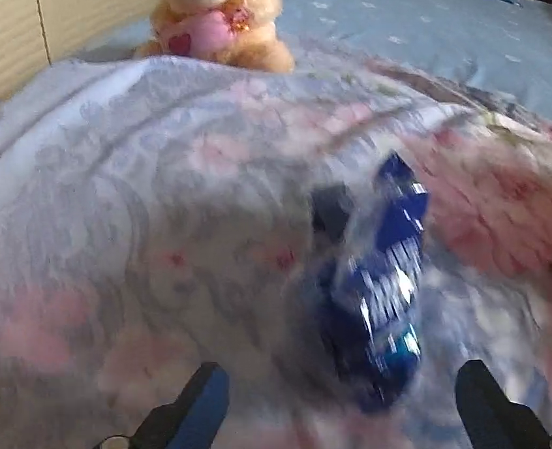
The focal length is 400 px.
Prompt: Estimate how far from the lens the crumpled blue snack wrapper is. Answer in centimeters. Tell me briefly.
Response: Around 12.6 centimetres.

